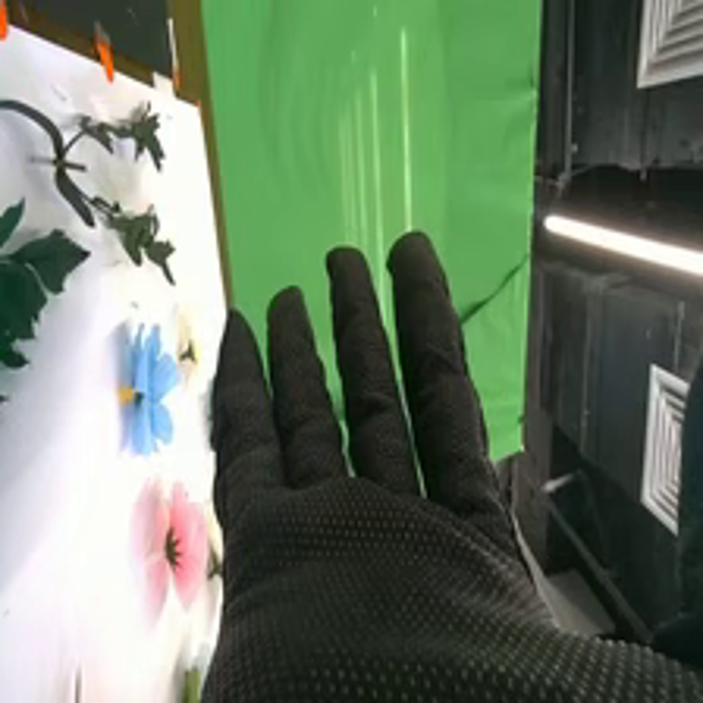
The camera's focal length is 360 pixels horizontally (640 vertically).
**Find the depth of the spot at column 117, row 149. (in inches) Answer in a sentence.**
In this image, the depth of the spot at column 117, row 149 is roughly 9 inches.

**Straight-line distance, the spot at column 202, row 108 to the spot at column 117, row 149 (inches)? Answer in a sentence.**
The straight-line distance between the spot at column 202, row 108 and the spot at column 117, row 149 is 8 inches.

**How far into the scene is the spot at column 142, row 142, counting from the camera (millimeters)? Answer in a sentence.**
Relative to the camera, the spot at column 142, row 142 sits at a depth of 271 millimeters.

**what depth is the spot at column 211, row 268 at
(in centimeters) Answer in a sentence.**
The depth of the spot at column 211, row 268 is 42 centimeters.

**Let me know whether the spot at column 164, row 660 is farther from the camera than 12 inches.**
Nope.

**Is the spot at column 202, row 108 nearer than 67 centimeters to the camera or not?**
Yep.

